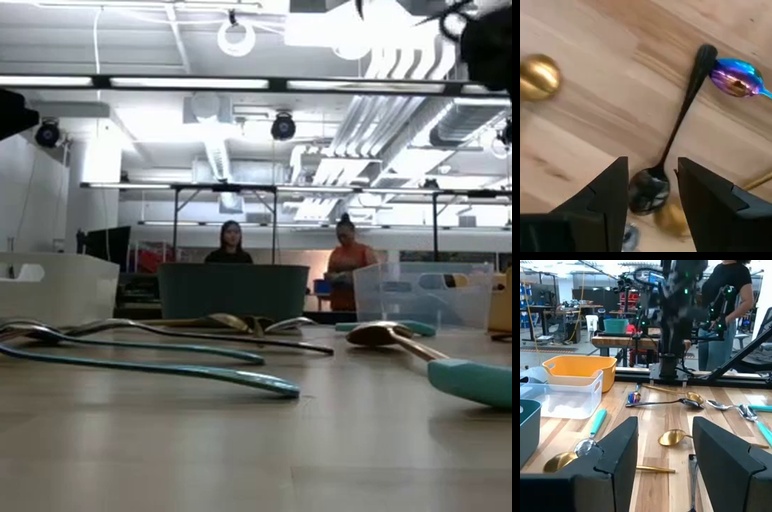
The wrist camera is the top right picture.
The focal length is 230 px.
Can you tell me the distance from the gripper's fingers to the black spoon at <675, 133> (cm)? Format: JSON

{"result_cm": 14.1}

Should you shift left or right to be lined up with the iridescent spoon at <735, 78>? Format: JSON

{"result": "right"}

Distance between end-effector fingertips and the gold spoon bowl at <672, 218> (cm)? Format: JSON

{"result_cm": 16.9}

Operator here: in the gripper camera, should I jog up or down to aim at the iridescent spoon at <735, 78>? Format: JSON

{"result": "up"}

